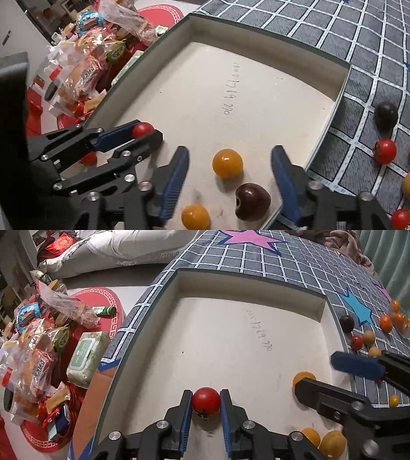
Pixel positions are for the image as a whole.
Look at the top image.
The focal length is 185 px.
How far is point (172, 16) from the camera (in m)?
0.688
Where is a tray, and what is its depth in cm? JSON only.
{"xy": [203, 114], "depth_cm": 18.0}
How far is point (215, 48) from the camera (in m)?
0.224
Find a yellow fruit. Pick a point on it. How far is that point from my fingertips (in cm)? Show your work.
Where the fingertips would meet: pixel (230, 155), depth ≈ 12.9 cm
Yellow fruit: pixel (227, 164), depth ≈ 12.9 cm
Ahead = object depth − fingertip depth = 12.9 − 12.9 = 0.0 cm
Right of the fingertips ≈ -0.2 cm
Down from the fingertips ≈ 0.7 cm
Total distance = √(ahead² + right² + down²) = √(0.0² + (-0.2)² + 0.7²) = 0.7 cm
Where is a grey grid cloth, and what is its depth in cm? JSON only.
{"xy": [338, 19], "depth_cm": 21.0}
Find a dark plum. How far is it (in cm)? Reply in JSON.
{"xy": [385, 115], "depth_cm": 11.9}
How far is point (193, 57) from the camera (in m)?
0.226
